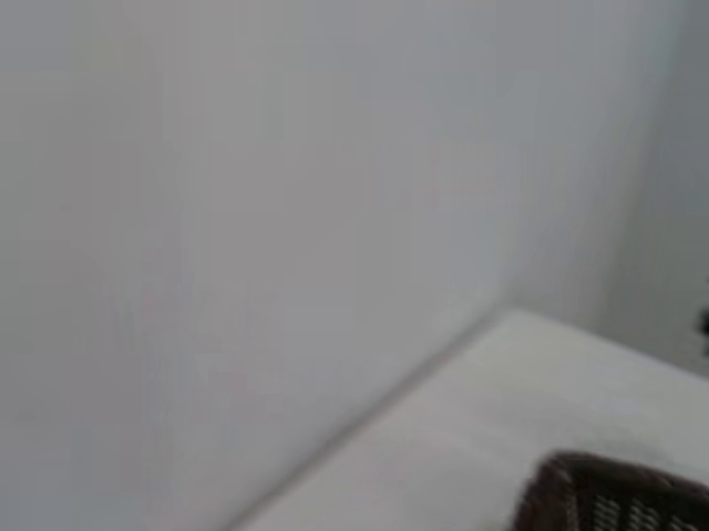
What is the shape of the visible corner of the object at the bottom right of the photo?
Rounded.
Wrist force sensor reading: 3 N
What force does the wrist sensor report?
3 N.
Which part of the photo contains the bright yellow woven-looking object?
Bottom right, but it is dark brown.
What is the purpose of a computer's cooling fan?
A cooling fan moves air through a computer to prevent its components from overheating.
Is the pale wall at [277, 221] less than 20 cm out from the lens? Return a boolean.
false
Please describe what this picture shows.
The picture shows pale grey walls meeting a white surface, with part of a dark brown, woven-looking object at the bottom right and a small dark item at the right edge.
